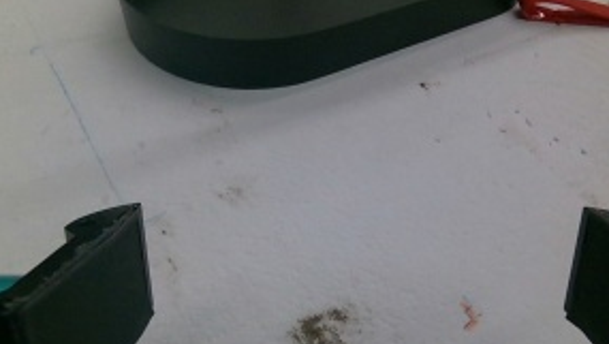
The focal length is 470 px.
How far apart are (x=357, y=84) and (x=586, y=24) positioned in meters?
0.195

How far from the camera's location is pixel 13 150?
22.1cm

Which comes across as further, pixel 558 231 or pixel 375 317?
pixel 558 231

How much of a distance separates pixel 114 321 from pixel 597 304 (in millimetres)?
86

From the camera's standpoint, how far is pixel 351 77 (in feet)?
0.905

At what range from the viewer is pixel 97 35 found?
0.291 meters

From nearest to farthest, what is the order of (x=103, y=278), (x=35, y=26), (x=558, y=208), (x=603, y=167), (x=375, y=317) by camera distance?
(x=103, y=278) → (x=375, y=317) → (x=558, y=208) → (x=603, y=167) → (x=35, y=26)

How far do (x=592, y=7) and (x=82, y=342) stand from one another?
1.252ft

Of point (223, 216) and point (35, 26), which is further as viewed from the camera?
point (35, 26)

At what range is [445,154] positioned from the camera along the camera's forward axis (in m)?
0.236

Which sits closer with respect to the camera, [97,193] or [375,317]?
[375,317]

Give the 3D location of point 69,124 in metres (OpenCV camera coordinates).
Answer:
(-0.117, -0.023, 0.235)

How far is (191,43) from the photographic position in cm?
24.3

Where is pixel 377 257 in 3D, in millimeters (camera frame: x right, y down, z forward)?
(30, 36, 190)

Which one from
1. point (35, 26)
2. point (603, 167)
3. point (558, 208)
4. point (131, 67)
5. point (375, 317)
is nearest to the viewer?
point (375, 317)

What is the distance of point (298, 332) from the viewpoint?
0.544 feet

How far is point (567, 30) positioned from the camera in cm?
33.5

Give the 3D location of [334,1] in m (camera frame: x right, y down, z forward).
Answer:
(0.021, -0.119, 0.333)

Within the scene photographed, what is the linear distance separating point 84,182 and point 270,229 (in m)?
0.087

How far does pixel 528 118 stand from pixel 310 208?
14.3 centimetres

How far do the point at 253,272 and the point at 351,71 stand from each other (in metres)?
0.148

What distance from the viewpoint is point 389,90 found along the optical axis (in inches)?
10.63

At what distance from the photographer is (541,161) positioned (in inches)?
9.32
